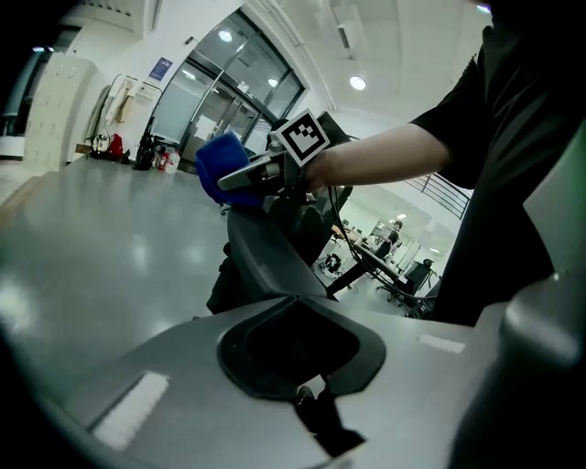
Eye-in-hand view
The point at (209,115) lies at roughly 248.1 centimetres from the camera.
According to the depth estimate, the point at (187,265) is 101.0 centimetres from the camera.
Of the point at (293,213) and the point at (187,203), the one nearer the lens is the point at (293,213).
